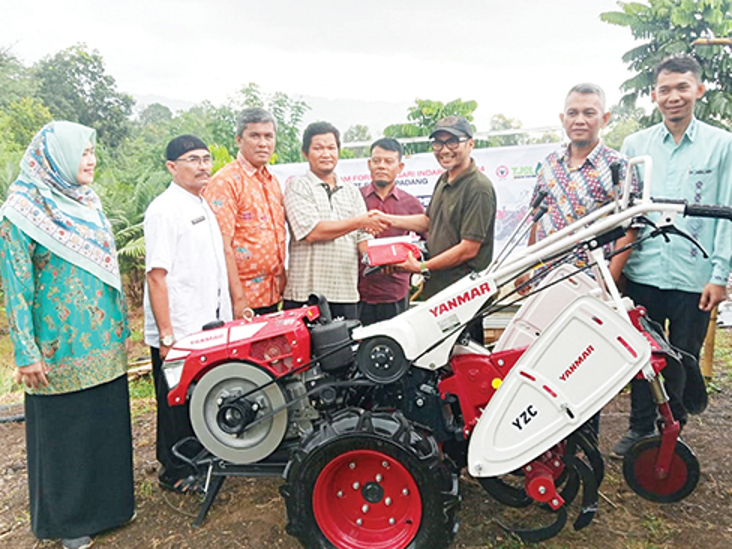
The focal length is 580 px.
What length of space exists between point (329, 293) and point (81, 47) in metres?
31.3

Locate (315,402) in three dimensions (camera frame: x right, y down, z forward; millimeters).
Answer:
(-231, 590, 2669)

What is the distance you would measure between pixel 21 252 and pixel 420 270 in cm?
195

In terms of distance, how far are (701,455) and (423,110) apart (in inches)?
266

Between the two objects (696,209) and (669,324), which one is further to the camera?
(669,324)

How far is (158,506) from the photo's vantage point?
308cm

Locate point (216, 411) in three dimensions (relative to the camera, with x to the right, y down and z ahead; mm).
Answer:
(-668, 615, 2601)

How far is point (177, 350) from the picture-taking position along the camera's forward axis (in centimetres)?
269

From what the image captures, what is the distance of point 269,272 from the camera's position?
353 centimetres

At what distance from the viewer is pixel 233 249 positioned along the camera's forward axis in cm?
339

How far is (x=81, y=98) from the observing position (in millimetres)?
28066

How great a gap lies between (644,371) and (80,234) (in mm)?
2463

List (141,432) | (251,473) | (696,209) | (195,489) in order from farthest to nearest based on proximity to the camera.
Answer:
(141,432) → (195,489) → (251,473) → (696,209)

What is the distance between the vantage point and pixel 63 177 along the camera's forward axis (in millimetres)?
2563

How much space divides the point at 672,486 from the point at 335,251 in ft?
7.16

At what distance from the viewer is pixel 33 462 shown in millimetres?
2719

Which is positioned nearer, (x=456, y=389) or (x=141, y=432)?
(x=456, y=389)

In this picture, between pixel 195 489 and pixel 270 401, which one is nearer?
pixel 270 401

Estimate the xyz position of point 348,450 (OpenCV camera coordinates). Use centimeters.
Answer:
(-7, 72, 237)

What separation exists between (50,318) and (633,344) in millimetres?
2467

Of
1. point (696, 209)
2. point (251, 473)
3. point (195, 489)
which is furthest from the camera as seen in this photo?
point (195, 489)

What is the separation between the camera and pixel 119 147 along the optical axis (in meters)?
24.7

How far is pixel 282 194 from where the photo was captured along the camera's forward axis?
3.77m
